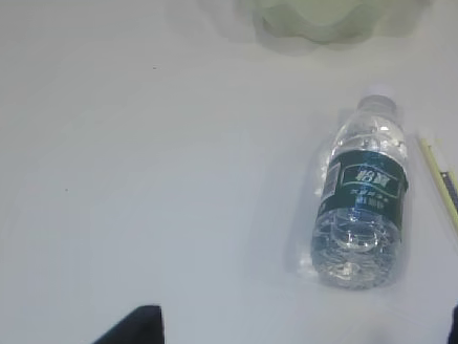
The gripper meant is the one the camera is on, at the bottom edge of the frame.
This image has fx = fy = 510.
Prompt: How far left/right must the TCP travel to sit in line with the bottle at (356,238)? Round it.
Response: Right 4 centimetres.

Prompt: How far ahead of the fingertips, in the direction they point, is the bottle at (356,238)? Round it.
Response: 20 centimetres.

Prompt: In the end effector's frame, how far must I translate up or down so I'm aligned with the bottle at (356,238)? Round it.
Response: Down 7 centimetres.

